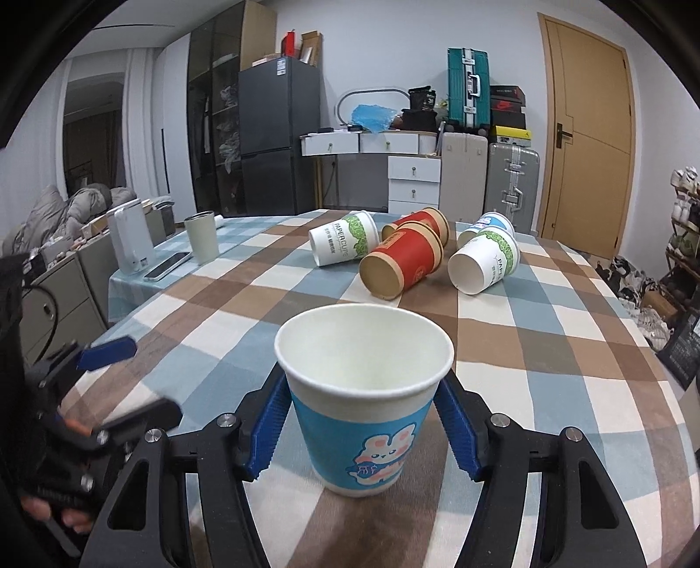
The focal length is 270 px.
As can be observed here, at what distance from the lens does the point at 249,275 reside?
1.167 ft

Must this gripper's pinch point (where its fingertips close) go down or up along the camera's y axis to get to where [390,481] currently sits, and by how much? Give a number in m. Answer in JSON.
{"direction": "down", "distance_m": 0.056}

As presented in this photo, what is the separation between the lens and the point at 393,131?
1.486m

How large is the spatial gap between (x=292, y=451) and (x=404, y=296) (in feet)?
0.686

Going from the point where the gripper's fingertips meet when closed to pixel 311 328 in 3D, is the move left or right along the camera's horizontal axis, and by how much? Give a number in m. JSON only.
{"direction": "left", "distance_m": 0.024}

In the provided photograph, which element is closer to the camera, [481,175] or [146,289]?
[146,289]

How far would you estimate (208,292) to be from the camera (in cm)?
31.8

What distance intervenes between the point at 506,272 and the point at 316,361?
279 mm

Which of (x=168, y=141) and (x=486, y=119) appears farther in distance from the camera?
(x=168, y=141)

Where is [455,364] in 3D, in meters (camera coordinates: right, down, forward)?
(0.078, 0.052, 0.211)

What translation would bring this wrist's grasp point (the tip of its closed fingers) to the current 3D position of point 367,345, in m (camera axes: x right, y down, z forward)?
(0.002, -0.015, 0.002)

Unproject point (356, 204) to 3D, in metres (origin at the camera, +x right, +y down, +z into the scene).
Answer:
(-0.046, -0.840, 2.206)

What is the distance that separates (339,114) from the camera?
180.0 centimetres

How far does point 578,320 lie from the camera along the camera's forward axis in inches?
9.91

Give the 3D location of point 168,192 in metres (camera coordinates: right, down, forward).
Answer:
(-2.194, -1.243, 2.271)

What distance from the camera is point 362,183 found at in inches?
82.54

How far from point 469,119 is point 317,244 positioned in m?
1.622

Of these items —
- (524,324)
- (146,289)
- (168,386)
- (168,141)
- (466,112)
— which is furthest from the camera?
(168,141)

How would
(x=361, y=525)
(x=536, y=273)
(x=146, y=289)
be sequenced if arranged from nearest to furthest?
(x=361, y=525), (x=536, y=273), (x=146, y=289)

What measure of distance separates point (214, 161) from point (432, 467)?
109.57 inches

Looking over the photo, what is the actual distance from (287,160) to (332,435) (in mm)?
2048

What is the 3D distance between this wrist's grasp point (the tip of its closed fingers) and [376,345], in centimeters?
1.6

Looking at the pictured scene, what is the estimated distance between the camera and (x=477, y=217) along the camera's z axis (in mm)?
1589

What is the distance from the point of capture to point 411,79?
60.36 inches

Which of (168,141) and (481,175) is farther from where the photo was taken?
(168,141)

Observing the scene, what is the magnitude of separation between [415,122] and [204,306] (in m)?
1.741

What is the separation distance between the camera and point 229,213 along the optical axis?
2.259m
